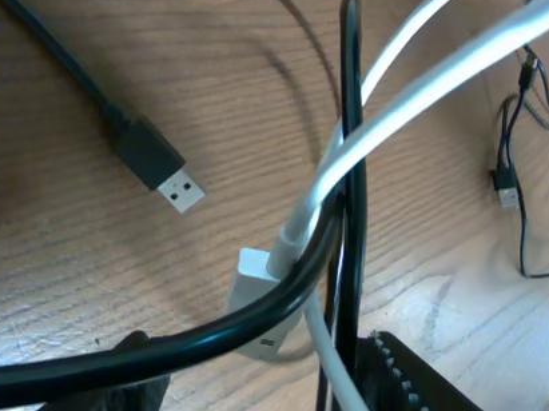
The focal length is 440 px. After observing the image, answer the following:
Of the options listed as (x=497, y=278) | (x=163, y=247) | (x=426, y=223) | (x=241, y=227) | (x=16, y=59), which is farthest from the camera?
(x=497, y=278)

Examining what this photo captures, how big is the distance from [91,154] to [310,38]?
11.9 cm

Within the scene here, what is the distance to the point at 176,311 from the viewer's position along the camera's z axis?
6.35 inches

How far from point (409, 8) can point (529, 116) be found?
19.1 cm

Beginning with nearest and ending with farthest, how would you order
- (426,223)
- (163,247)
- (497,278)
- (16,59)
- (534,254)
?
(16,59), (163,247), (426,223), (497,278), (534,254)

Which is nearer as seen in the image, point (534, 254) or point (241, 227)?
point (241, 227)

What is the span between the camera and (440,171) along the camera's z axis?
285 millimetres

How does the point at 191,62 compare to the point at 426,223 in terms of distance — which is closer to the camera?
the point at 191,62

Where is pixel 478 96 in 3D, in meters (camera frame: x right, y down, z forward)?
(0.149, -0.080, 0.320)

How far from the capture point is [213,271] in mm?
171

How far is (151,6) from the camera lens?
0.501 feet

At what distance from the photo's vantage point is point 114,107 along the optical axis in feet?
0.47

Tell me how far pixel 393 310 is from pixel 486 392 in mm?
147

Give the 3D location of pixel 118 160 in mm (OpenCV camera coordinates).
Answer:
(-53, -15, 146)

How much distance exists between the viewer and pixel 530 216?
15.17 inches

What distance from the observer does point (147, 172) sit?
14.9 cm

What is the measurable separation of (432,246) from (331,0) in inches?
6.30

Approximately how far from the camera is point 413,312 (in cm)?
26.6

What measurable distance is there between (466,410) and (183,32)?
15.0cm

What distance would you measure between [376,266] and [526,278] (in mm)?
216

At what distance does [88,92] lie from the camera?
0.14 metres

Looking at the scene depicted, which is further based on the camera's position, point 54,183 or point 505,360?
point 505,360

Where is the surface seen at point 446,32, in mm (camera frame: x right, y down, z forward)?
(114, -114, 288)
